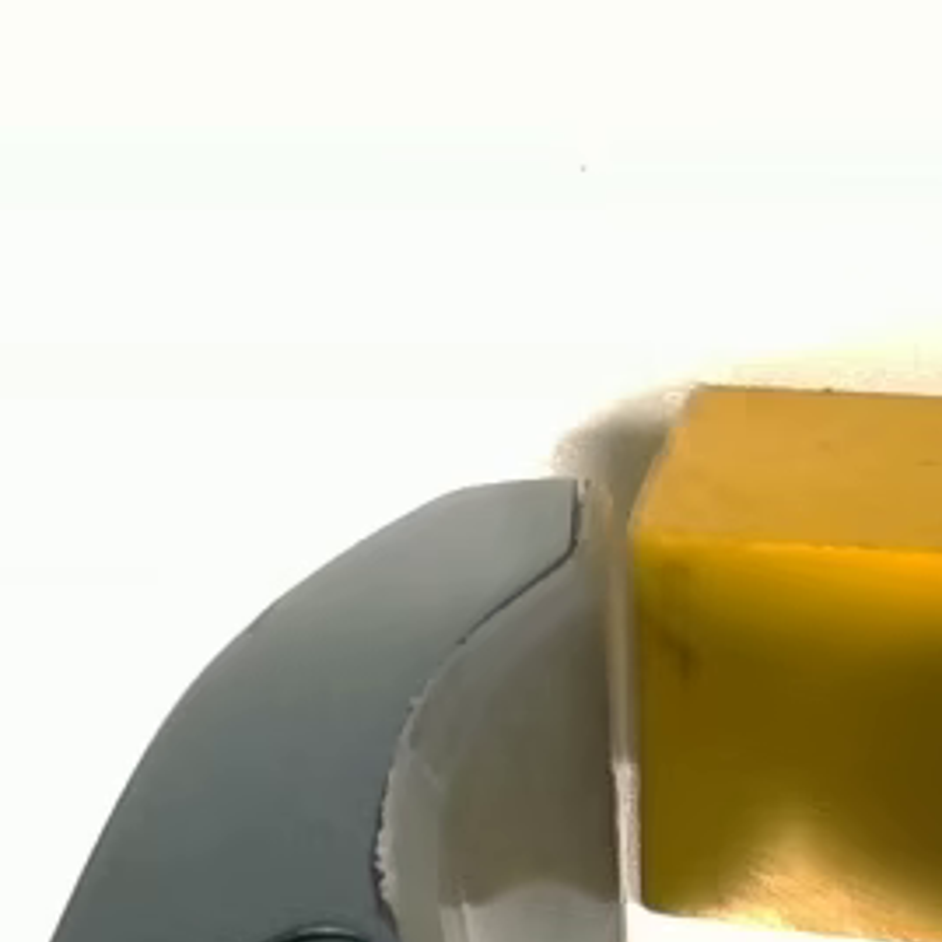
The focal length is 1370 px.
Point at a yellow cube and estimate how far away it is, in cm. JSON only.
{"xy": [873, 586], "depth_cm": 10.9}
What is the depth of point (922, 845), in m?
0.117
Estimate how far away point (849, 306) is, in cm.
14.0
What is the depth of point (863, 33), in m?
0.128
